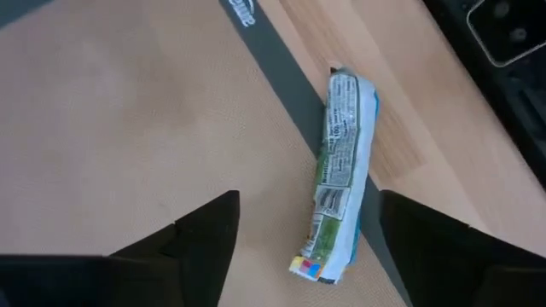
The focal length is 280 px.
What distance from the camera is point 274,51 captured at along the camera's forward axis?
19.9 cm

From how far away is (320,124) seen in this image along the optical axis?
19.1 cm

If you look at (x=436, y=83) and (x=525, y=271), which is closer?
(x=525, y=271)

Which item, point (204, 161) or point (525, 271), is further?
point (204, 161)

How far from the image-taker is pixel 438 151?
0.188 m

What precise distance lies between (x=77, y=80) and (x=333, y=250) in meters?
0.213

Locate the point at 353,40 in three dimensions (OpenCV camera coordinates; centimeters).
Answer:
(5.7, -8.4, 20.0)

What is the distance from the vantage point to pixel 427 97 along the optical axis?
0.635 ft

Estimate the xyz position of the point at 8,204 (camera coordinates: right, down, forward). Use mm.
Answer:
(-183, 33, 188)

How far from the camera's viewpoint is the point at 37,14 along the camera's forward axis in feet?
0.681

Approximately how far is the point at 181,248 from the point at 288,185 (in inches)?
5.02

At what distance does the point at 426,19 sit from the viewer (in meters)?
0.202

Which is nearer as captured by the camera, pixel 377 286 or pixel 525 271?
pixel 525 271

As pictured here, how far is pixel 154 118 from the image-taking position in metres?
0.194

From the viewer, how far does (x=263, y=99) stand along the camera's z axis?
0.638 feet

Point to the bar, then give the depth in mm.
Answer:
(341, 180), 160 mm

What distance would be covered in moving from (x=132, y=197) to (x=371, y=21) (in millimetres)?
211

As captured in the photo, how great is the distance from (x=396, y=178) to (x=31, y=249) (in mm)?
250
